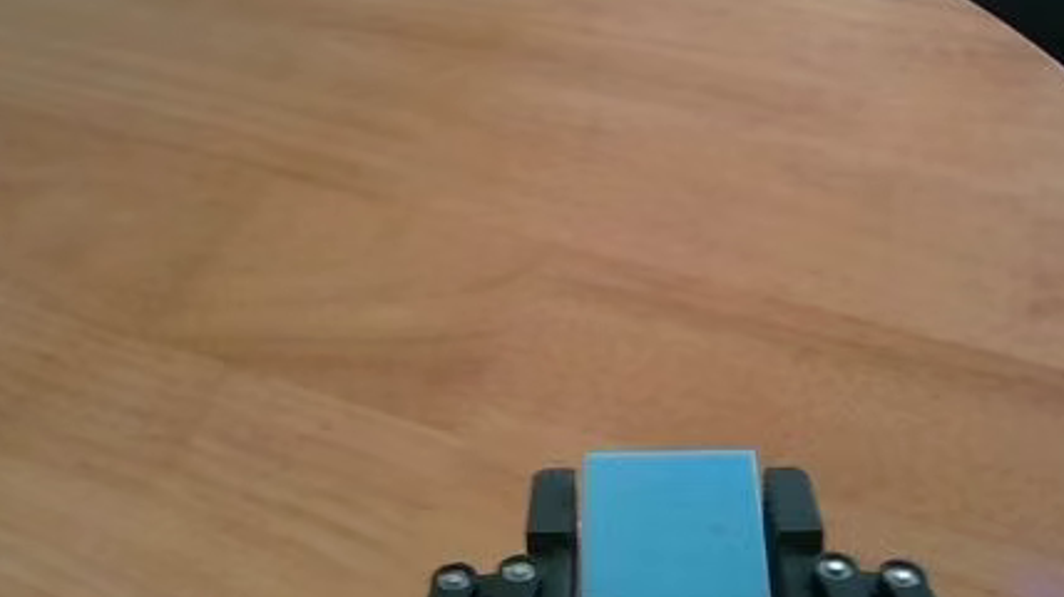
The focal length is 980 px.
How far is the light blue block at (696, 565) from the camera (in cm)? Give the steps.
Real size ≈ 2.9 cm
Endpoints: (580, 565), (764, 565)
Size in the image = 764 - 580 = 184 px
Depth = focal length × real size / size in the image = 980 × 2.9 / 184 = 15.4 cm
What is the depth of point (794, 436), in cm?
27.3
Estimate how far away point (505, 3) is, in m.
0.41
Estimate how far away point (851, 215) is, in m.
0.33
